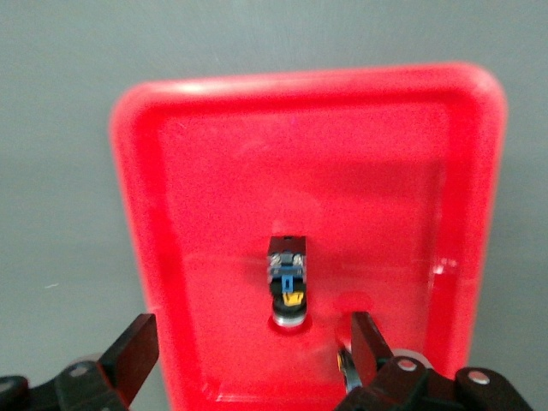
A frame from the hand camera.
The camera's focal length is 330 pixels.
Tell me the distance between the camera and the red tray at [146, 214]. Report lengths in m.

~0.26m

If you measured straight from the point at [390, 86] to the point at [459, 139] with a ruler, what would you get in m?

~0.06m

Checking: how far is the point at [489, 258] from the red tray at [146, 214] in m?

~0.28m

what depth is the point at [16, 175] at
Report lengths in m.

~0.28m

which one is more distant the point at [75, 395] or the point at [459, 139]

The point at [459, 139]

